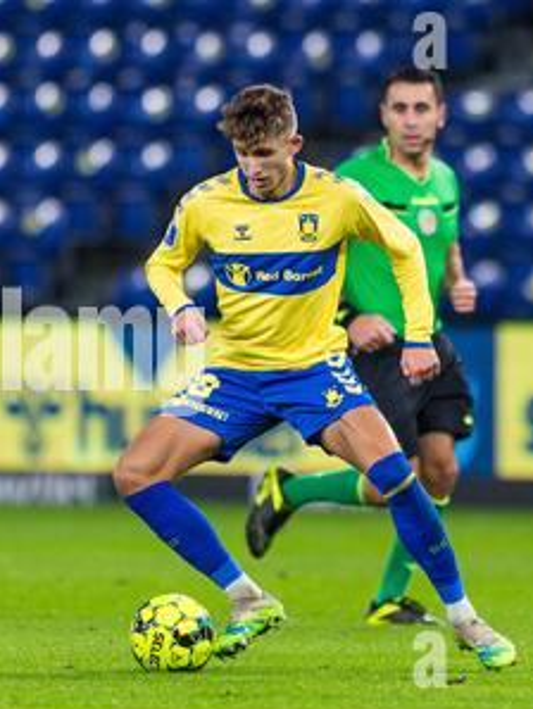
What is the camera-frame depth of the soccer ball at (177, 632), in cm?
907.0
